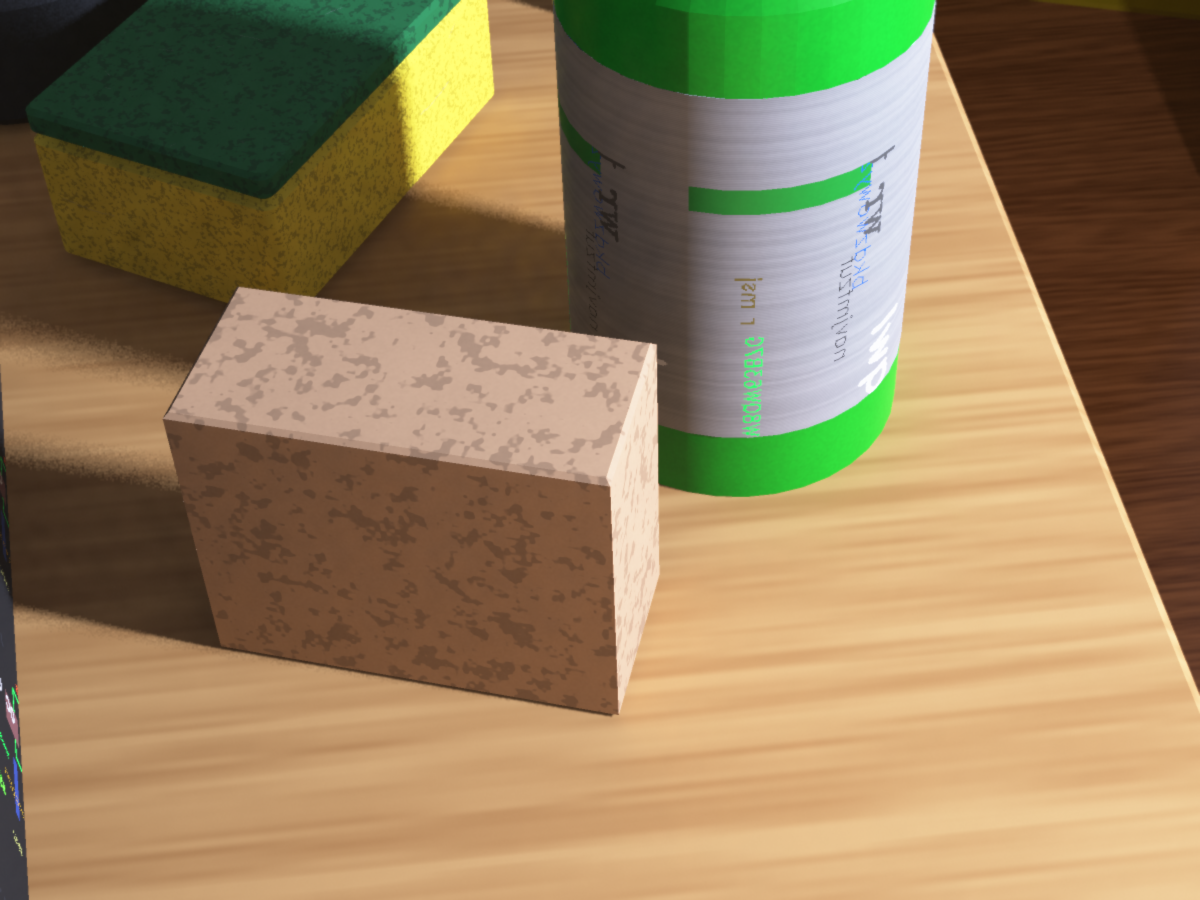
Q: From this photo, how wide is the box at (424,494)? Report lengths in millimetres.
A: 79 mm.
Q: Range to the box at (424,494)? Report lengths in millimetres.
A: 293 mm.
